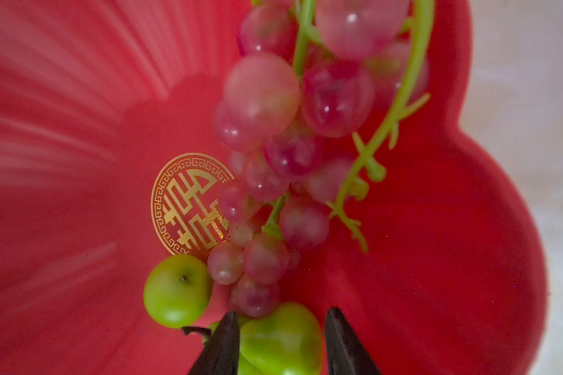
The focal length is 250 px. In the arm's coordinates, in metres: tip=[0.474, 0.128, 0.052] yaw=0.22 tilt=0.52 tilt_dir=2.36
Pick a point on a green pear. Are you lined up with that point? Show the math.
Green pear: at (283, 348)
Spot straight below the gripper: (287, 307)
Offset right in the picture ≈ 0.001 m
Offset up in the picture ≈ -0.010 m
Picture right, in the arm's axes = (cos(yaw), sin(yaw)) = (cos(0.22), sin(0.22)) = (0.976, 0.218)
Picture up, in the arm's axes = (-sin(yaw), cos(yaw)) = (-0.218, 0.976)
Move = offset right × picture right + offset up × picture up = 0.001 × (0.976, 0.218) + (-0.010) × (-0.218, 0.976) = (0.003, -0.010) m
New position = tip + move = (0.474, 0.128) + (0.003, -0.010) = (0.477, 0.118) m
Length of the move = √(0.003² + (-0.010)²) = 0.010 m
Lined up (within 0.02 m)? 0.010 < 0.02, so yes
